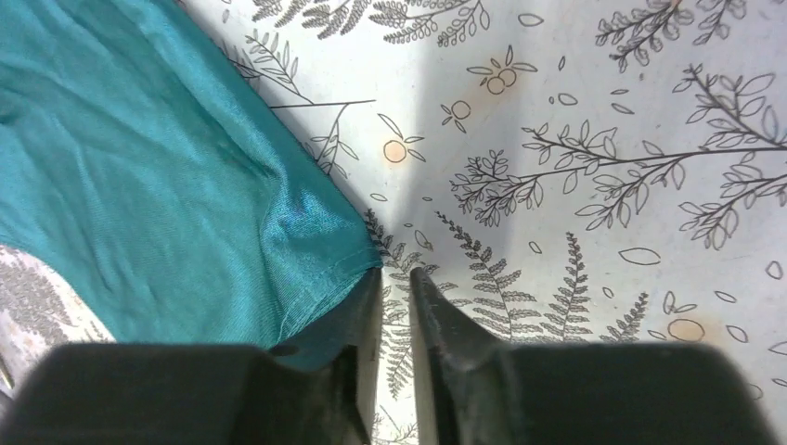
<question>how much further does the gripper need to advance to be level with the soft teal-green fabric napkin seen at (171, 199)</question>
<answer>5.9 centimeters.</answer>
<question>is the soft teal-green fabric napkin seen at (171, 199) left of the jaws</question>
<answer>Yes.</answer>
